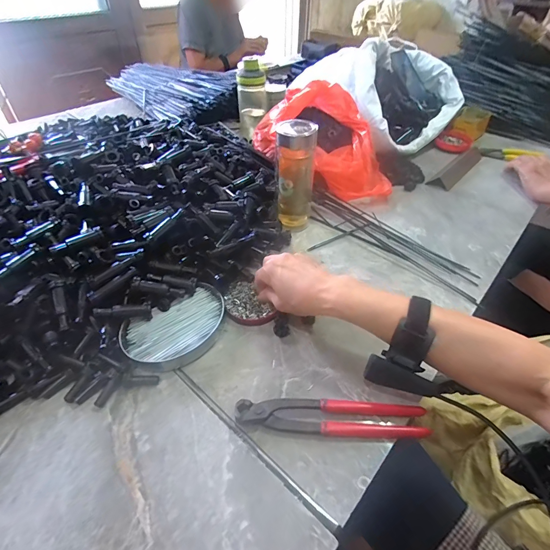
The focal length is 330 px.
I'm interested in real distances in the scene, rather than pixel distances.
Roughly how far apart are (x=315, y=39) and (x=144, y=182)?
1366mm

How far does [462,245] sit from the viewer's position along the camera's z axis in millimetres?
572

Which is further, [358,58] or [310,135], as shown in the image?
[358,58]

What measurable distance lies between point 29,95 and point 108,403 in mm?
1716

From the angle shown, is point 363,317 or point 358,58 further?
point 358,58

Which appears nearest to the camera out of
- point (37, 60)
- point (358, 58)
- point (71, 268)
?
point (71, 268)

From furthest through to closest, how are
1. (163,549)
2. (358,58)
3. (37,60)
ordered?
(37,60)
(358,58)
(163,549)

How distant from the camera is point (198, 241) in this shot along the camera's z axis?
0.490 m

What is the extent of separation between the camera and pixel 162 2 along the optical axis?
5.350 ft

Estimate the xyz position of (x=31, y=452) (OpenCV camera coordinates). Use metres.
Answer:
(-0.242, 0.177, 0.332)

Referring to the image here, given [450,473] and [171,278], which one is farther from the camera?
[450,473]

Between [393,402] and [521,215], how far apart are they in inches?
19.79

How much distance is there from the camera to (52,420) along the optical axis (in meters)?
0.353

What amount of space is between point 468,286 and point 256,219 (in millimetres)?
344

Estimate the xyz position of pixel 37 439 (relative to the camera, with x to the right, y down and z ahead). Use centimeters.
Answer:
(-24.2, 16.8, 34.1)

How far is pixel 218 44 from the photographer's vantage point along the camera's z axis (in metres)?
1.470

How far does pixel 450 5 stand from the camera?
80.10 inches

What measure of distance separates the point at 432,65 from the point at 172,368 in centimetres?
97.3

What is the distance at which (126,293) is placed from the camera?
0.436 meters

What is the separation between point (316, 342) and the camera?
434mm

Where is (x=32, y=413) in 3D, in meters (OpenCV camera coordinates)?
(-0.260, 0.149, 0.359)

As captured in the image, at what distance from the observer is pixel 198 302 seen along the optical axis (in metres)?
0.456

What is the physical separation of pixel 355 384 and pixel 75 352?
330 mm
